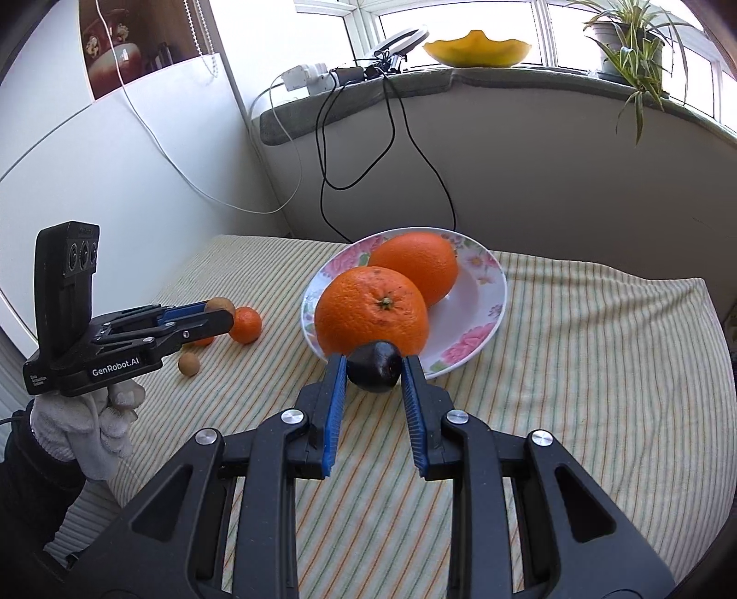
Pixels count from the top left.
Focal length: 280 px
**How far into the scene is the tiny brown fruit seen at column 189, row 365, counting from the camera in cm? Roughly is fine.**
Its depth is about 25 cm.

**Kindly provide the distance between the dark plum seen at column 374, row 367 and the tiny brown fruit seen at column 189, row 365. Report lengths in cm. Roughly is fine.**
25 cm or so.

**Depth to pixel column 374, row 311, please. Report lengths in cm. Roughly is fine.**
Its depth is about 16 cm.

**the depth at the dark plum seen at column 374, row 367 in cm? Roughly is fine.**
Somewhere near 11 cm.

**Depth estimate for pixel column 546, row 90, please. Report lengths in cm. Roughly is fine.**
I'd estimate 26 cm.

